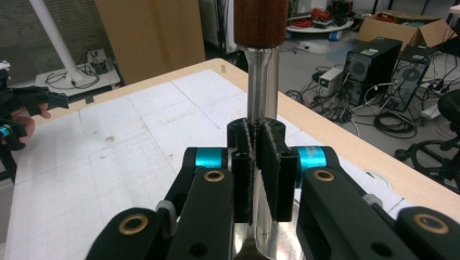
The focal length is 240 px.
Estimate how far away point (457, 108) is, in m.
0.841
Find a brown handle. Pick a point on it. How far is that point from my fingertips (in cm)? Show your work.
Where the fingertips would meet: at (248, 143), depth ≈ 11.2 cm
Brown handle: at (260, 14), depth ≈ 8.6 cm
Forward = object depth - fingertip depth = 8.6 - 11.2 = -2.6 cm
Right of the fingertips ≈ 0.2 cm
Down from the fingertips ≈ -4.9 cm
Straight-line distance = √(forward² + right² + down²) = √((-2.6)² + 0.2² + (-4.9)²) = 5.6 cm
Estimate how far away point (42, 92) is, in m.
0.441
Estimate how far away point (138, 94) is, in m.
0.646
